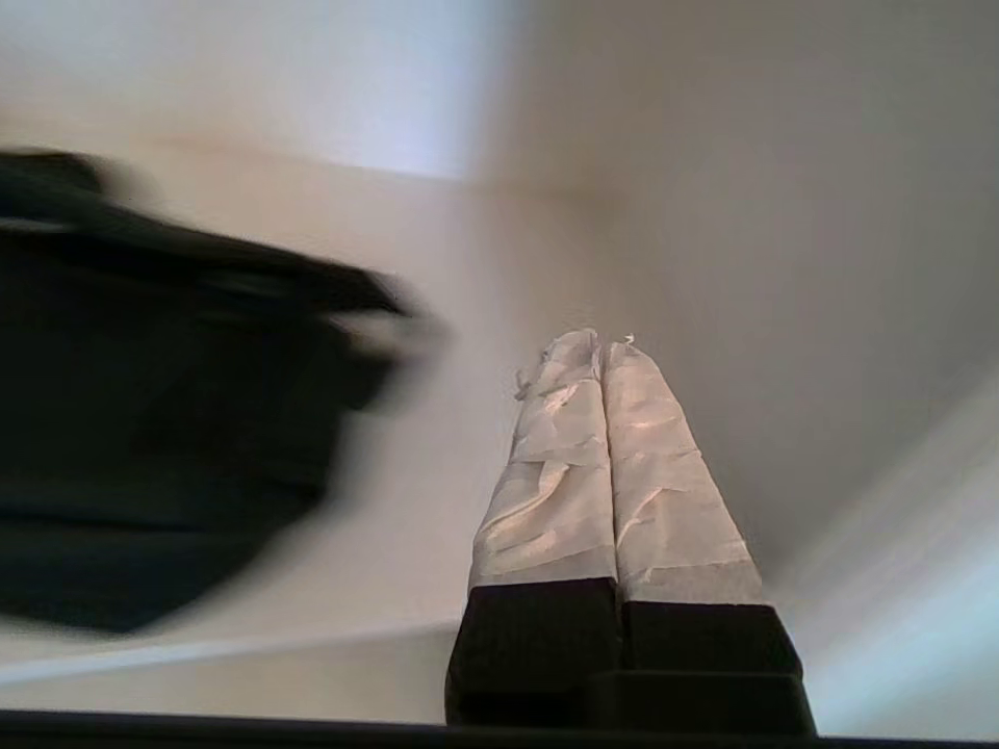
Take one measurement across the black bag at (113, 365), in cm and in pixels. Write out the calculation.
True span: about 22.1 cm
Opposite edges: (77, 624), (135, 214)
Apparent span = sqrt((135 - 77)^2 + (624 - 214)^2) = 414 px
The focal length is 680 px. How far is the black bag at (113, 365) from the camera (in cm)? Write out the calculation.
Distance = focal length * true span / apparent span = 680 * 22.1 / 414 = 36.3 cm
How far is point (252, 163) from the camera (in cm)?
66.2
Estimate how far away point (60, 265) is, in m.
0.373
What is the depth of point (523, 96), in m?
0.677
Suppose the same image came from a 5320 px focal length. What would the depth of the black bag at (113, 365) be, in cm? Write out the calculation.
Distance = focal length * true span / apparent span = 5320 * 22.1 / 414 = 284.0 cm
